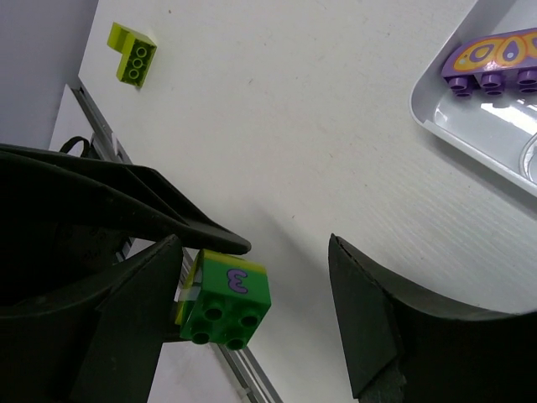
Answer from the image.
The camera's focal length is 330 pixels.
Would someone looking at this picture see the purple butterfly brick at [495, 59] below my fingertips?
No

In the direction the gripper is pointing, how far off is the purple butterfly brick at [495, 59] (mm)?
~83 mm

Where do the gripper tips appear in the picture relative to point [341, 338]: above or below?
Above

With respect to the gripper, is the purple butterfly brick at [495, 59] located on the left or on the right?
Right

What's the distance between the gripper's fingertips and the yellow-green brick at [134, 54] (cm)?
~40.8 cm

